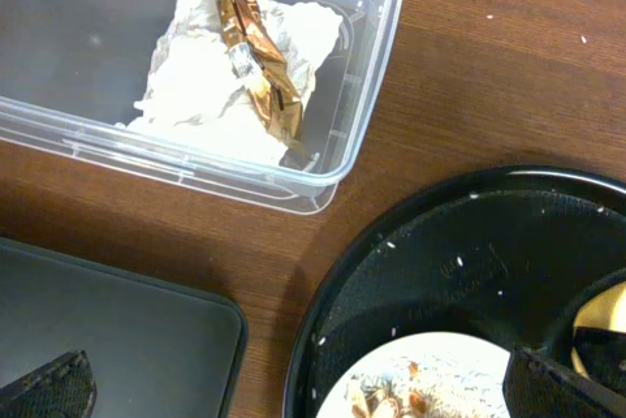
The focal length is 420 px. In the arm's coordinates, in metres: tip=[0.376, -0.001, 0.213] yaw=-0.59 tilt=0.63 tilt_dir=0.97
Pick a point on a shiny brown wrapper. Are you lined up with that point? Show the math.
Shiny brown wrapper: at (257, 57)
Spot straight below the gripper: (298, 319)
Error right in the image ~ -0.030 m
Error up in the image ~ 0.181 m
Image right, in the arm's axes = (cos(yaw), sin(yaw)) = (cos(-0.59), sin(-0.59)) = (0.831, -0.556)
Image up, in the arm's axes = (-sin(yaw), cos(yaw)) = (0.556, 0.831)
Move = error right * image right + error up * image up = -0.030 * (0.831, -0.556) + 0.181 * (0.556, 0.831) = (0.076, 0.167) m
Goal = tip + move = (0.376, -0.001) + (0.076, 0.167) = (0.452, 0.166) m
Distance to move = sqrt(0.076**2 + 0.167**2) = 0.183 m
Lined up (within 0.02 m)? 0.183 >= 0.02, so no
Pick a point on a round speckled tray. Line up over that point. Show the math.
Round speckled tray: at (471, 264)
Spot straight below the gripper: (298, 319)
Error right in the image ~ 0.131 m
Error up in the image ~ 0.040 m
Image right, in the arm's axes = (cos(yaw), sin(yaw)) = (cos(-0.59), sin(-0.59)) = (0.831, -0.556)
Image up, in the arm's axes = (-sin(yaw), cos(yaw)) = (0.556, 0.831)
Move = error right * image right + error up * image up = 0.131 * (0.831, -0.556) + 0.040 * (0.556, 0.831) = (0.131, -0.040) m
Goal = tip + move = (0.376, -0.001) + (0.131, -0.040) = (0.507, -0.041) m
Distance to move = sqrt(0.131**2 + (-0.040)**2) = 0.137 m
Already lined up (within 0.02 m)? 0.137 >= 0.02, so no
